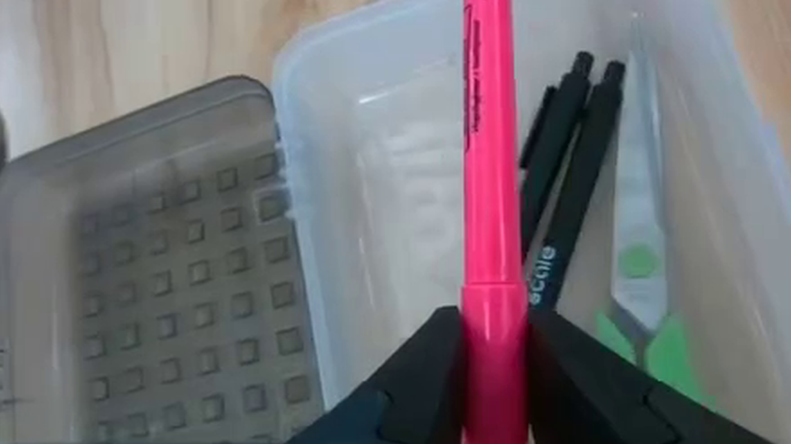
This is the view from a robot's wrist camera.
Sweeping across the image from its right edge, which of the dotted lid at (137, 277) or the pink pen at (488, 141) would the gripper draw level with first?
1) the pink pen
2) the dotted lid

1)

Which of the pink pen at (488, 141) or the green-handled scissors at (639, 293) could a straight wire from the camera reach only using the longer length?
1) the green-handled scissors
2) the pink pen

1)

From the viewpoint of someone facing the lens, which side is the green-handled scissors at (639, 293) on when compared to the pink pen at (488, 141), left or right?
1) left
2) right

1)

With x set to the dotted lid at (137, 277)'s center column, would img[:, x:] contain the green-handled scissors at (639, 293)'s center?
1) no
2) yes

2)

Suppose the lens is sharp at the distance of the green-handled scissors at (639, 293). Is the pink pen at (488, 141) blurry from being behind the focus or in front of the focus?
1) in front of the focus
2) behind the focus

1)

